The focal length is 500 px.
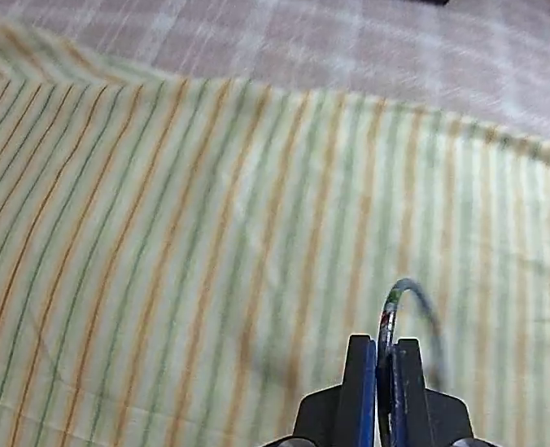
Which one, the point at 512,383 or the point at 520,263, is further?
the point at 520,263

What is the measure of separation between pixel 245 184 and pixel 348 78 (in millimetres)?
84

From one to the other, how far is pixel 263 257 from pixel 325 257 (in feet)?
0.080

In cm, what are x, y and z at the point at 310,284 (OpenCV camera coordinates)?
(1.3, 2.3, 18.7)

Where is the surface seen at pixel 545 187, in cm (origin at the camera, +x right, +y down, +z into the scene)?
(13.5, -1.9, 22.5)

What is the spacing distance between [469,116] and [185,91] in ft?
0.456

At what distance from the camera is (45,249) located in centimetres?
17.9

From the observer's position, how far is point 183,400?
0.529 ft

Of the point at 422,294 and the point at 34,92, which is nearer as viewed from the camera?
the point at 422,294

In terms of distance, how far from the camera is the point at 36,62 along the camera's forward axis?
0.717 ft

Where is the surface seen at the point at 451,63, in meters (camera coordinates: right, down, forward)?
(0.097, -0.091, 0.261)

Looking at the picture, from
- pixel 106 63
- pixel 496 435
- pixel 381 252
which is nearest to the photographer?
pixel 496 435

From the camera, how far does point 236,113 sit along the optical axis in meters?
0.218

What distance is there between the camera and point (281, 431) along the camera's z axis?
0.160 m

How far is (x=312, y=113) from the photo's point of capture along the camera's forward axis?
225 millimetres

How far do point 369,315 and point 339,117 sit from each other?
0.310 ft

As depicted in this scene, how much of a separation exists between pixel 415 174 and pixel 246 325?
0.334ft

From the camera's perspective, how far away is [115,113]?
0.689 feet

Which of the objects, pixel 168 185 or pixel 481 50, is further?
pixel 481 50

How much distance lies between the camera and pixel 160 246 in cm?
18.6

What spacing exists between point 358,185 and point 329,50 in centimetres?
8.6

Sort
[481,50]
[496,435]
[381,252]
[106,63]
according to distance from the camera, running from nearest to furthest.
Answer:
[496,435], [381,252], [106,63], [481,50]

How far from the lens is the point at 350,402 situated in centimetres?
8.8
